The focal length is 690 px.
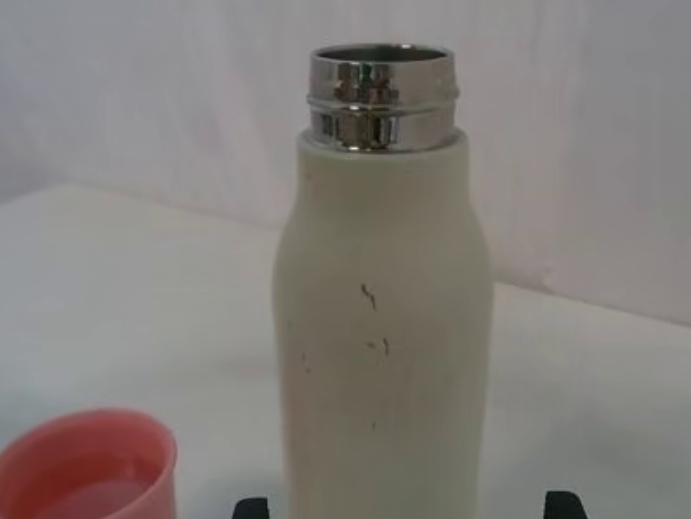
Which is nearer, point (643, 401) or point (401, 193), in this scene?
point (401, 193)

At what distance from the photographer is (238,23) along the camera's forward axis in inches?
23.58

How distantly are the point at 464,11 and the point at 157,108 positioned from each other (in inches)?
13.35

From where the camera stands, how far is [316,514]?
0.220 meters

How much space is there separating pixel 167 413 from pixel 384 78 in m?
0.306

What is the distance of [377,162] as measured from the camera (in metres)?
0.176

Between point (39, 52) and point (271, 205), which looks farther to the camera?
point (39, 52)

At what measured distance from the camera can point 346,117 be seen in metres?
0.176

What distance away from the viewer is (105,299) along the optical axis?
567mm

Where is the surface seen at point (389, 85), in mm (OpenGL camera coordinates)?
(11, 43, -171)

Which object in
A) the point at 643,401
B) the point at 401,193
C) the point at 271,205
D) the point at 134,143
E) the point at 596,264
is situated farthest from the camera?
the point at 134,143

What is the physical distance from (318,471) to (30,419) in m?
0.276

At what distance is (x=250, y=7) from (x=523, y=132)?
10.06 inches

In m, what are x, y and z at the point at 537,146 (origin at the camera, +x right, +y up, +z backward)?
(0.140, 0.082, -0.496)

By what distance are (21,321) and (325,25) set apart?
0.330 meters

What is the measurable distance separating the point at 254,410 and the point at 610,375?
0.760ft

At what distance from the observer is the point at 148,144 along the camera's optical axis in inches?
28.42

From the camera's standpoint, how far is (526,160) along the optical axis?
0.505 metres

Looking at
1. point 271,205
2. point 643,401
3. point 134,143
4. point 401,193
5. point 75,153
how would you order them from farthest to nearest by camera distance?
1. point 75,153
2. point 134,143
3. point 271,205
4. point 643,401
5. point 401,193

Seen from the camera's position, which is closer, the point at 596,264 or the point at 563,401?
the point at 563,401

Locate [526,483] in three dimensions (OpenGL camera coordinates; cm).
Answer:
(9.5, -11.8, -34.8)

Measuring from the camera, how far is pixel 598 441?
1.238 feet

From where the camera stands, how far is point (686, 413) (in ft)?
1.305
